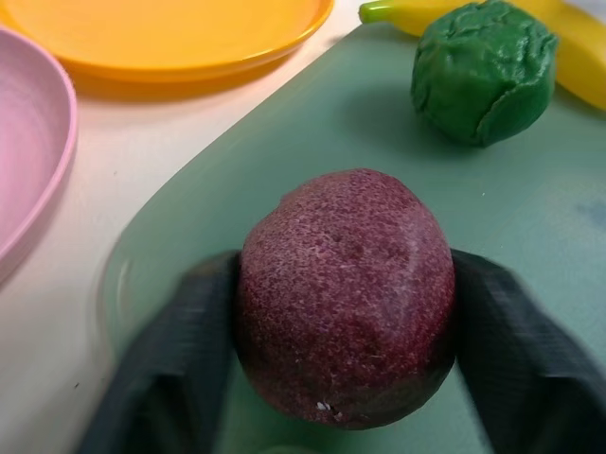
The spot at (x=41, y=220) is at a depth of 13.8 cm.
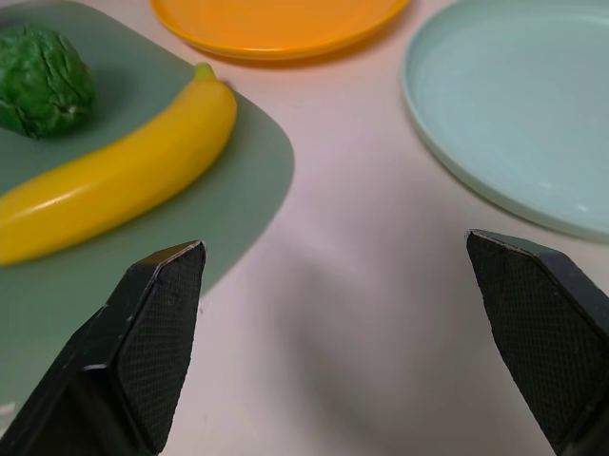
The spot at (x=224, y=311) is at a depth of 15.8 cm.
